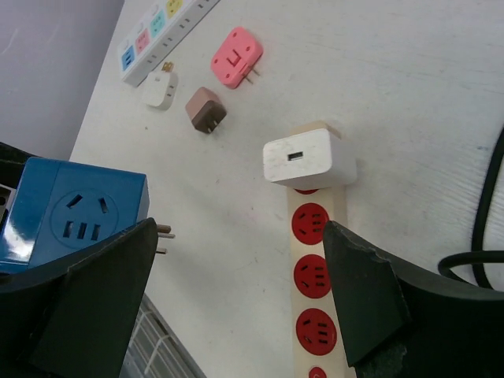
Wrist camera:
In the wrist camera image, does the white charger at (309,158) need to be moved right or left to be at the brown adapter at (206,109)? left
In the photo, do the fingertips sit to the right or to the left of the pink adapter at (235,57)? right
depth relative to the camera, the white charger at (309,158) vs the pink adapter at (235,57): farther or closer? closer
